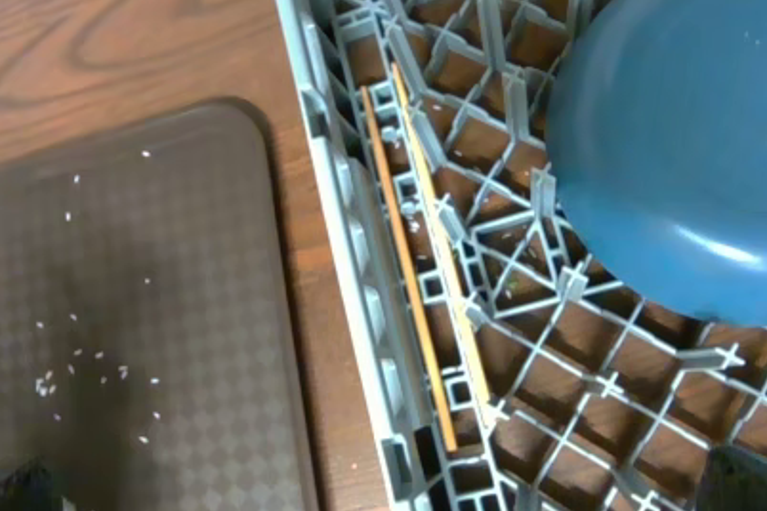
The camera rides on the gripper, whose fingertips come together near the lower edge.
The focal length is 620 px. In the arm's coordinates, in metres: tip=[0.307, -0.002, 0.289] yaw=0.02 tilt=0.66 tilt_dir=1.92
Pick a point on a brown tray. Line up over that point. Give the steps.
Brown tray: at (124, 296)
Going straight down, the gripper lands at: (503, 422)
Gap right in the picture ≈ -0.271 m
Gap up in the picture ≈ 0.084 m
Picture right, in the arm's axes = (cos(yaw), sin(yaw)) = (cos(0.02), sin(0.02)) = (1.000, 0.020)
Picture up, in the arm's axes = (-sin(yaw), cos(yaw)) = (-0.020, 1.000)
Move = gap right × picture right + gap up × picture up = -0.271 × (1.000, 0.020) + 0.084 × (-0.020, 1.000) = (-0.273, 0.079) m
Goal = tip + move = (0.307, -0.002) + (-0.273, 0.079) = (0.034, 0.077) m
Length of the move = √((-0.273)² + 0.079²) = 0.284 m
Already lined up (within 0.02 m)? 0.284 ≥ 0.02, so no
